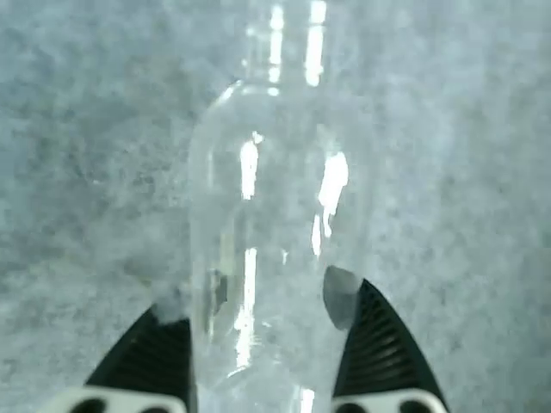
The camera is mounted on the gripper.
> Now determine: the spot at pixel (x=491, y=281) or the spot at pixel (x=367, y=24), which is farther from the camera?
the spot at pixel (x=491, y=281)
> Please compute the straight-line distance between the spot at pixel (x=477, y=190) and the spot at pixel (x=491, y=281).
54 mm
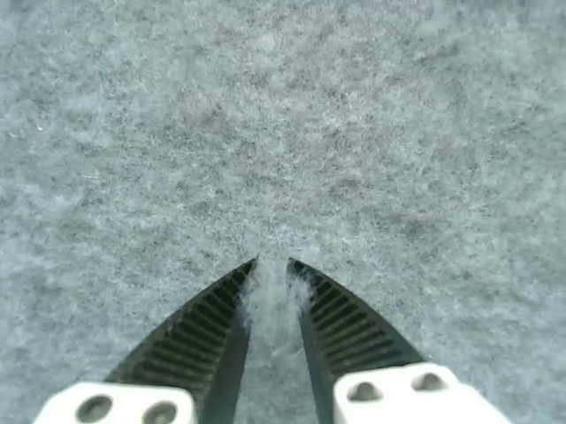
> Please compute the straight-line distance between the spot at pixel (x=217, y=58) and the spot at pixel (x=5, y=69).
77 mm
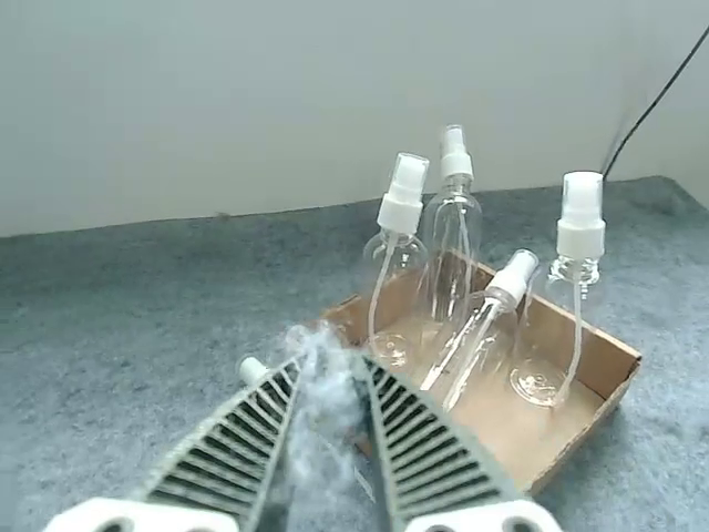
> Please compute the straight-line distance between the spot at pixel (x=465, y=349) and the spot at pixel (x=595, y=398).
91 mm
